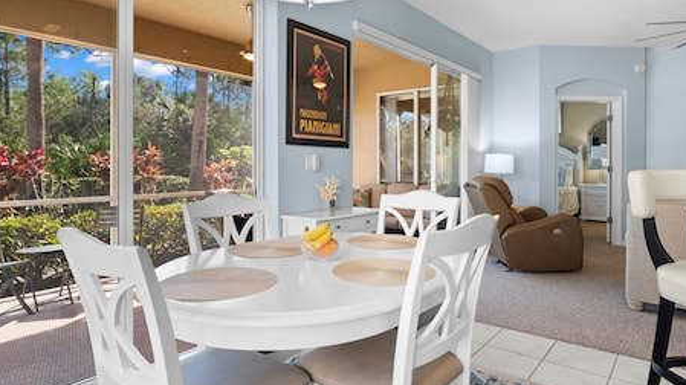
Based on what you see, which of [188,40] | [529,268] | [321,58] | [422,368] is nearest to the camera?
[422,368]

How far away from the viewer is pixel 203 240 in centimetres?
302

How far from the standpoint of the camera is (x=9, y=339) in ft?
7.43

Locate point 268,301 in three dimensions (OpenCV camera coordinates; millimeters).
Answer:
(-197, 289, 1193)

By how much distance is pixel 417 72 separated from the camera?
21.9ft

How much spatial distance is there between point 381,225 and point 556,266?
2434mm

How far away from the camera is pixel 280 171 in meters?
2.98

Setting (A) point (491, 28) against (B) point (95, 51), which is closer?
(B) point (95, 51)

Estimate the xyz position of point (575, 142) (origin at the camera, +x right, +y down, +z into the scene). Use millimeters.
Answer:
(4275, -918, 7744)

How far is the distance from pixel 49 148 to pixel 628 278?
12.3 ft

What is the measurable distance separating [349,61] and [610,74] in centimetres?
427

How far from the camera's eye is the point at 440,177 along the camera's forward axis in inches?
224

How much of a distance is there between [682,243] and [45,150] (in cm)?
387

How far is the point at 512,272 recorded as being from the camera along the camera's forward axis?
13.8 ft

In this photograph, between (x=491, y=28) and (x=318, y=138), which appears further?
(x=491, y=28)

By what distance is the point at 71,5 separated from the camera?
2113mm

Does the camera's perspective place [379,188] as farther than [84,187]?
Yes

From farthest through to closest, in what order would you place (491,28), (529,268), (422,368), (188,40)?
(491,28)
(529,268)
(188,40)
(422,368)

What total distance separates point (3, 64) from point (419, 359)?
6.80 feet

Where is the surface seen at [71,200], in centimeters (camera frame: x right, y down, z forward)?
(-132, 3, 219)

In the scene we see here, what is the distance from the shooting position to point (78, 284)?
1.12 metres

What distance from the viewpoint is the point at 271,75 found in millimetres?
2921

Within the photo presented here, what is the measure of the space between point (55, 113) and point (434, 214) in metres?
2.28
